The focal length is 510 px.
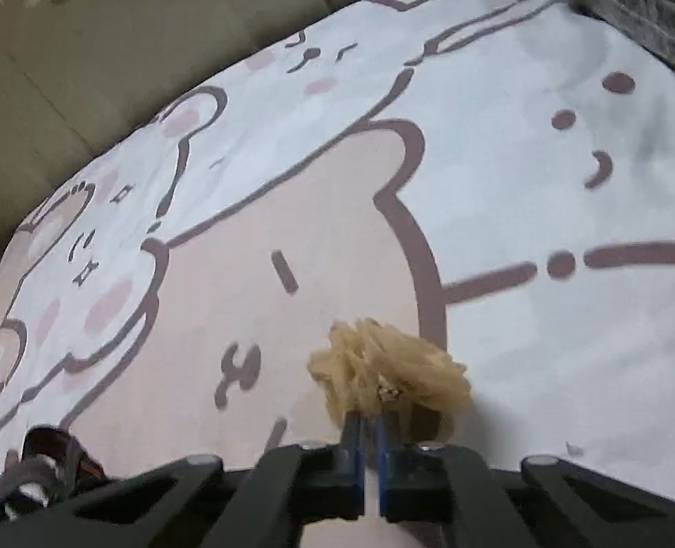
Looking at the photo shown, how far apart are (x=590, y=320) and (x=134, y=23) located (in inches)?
21.31

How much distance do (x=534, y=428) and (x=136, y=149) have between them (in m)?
0.496

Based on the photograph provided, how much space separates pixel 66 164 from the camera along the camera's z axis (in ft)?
1.999

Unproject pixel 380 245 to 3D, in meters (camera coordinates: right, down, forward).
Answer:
(0.021, -0.014, 0.247)

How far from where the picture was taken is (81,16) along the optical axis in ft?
1.551

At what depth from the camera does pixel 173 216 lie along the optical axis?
0.373m

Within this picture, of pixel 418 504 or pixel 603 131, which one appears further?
pixel 603 131

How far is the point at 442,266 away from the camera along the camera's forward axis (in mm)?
221

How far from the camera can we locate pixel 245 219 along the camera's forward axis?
31.8 centimetres

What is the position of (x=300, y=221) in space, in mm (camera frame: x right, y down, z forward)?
(-21, -30, 290)

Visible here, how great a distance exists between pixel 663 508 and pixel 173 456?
216 mm

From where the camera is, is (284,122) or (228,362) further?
(284,122)

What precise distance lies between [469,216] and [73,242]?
1.292 feet

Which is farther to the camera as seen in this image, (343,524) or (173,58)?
(173,58)

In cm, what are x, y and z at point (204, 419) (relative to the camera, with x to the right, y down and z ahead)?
(-6.4, 6.9, 23.1)

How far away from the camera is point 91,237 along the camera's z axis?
1.430 feet

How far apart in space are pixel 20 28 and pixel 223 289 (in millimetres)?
467

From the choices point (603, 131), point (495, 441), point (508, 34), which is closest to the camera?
point (495, 441)

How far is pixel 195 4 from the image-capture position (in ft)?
1.591

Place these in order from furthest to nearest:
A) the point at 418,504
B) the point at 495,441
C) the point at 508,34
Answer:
the point at 508,34 → the point at 495,441 → the point at 418,504

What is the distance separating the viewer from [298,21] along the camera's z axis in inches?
20.06

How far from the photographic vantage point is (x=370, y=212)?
0.869ft

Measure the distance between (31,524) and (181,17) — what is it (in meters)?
0.553
